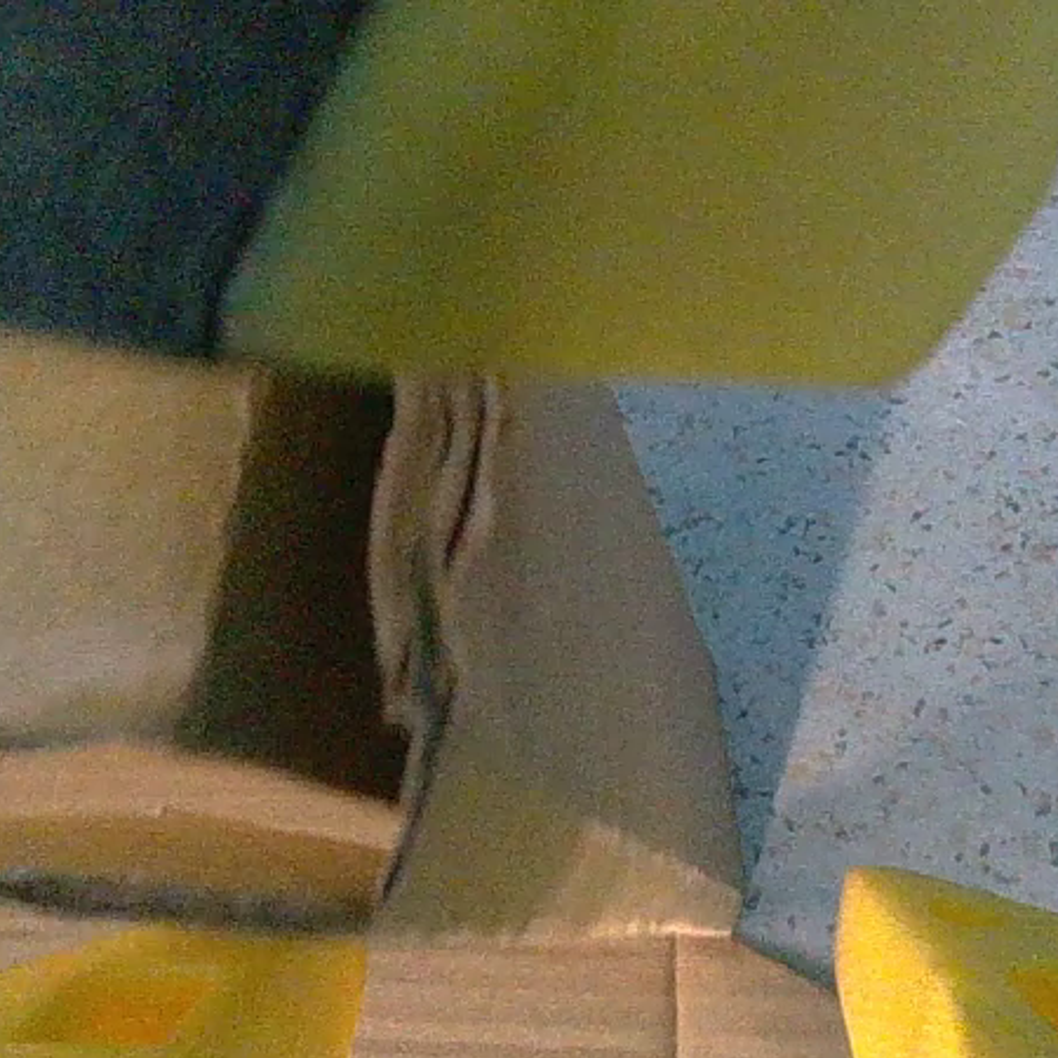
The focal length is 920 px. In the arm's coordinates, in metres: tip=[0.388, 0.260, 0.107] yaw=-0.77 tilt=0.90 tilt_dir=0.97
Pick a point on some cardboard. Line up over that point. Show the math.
Cardboard: at (687, 1033)
Going straight down, the gripper lands at: (702, 948)
Gap right in the image ≈ -0.004 m
Gap up in the image ≈ -0.015 m
Image right, in the arm's axes = (cos(yaw), sin(yaw)) = (cos(-0.77), sin(-0.77)) = (0.718, -0.696)
Image up, in the arm's axes = (-sin(yaw), cos(yaw)) = (0.696, 0.718)
Move = gap right × image right + gap up × image up = -0.004 × (0.718, -0.696) + (-0.015) × (0.696, 0.718) = (-0.013, -0.008) m
Goal = tip + move = (0.388, 0.260) + (-0.013, -0.008) = (0.375, 0.252) m
Length of the move = √((-0.013)² + (-0.008)²) = 0.015 m
Already lined up (within 0.02 m)? 0.015 < 0.02, so yes
